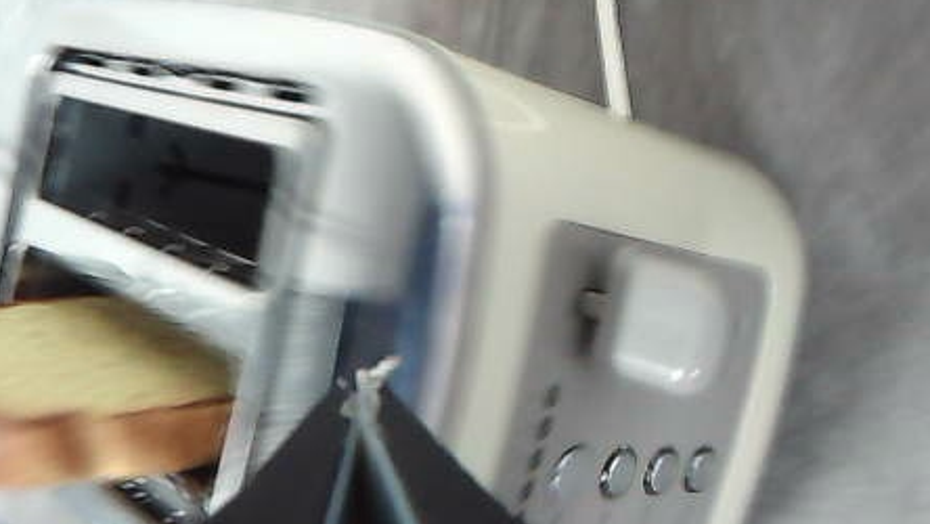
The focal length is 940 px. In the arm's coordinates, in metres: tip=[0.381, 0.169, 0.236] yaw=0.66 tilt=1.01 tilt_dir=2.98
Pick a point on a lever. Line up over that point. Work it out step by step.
Lever: at (669, 317)
Where the gripper would land: (927, 467)
Gap right in the picture ≈ -0.002 m
Gap up in the picture ≈ 0.025 m
Picture right, in the arm's axes = (cos(yaw), sin(yaw)) = (cos(0.66), sin(0.66)) = (0.790, 0.613)
Picture up, in the arm's axes = (-sin(yaw), cos(yaw)) = (-0.613, 0.790)
Move = gap right × picture right + gap up × picture up = -0.002 × (0.790, 0.613) + 0.025 × (-0.613, 0.790) = (-0.017, 0.019) m
New position = tip + move = (0.381, 0.169) + (-0.017, 0.019) = (0.364, 0.188) m
Distance to move = √((-0.017)² + 0.019²) = 0.025 m
Lined up already (within 0.02 m)? 0.025 ≥ 0.02, so no
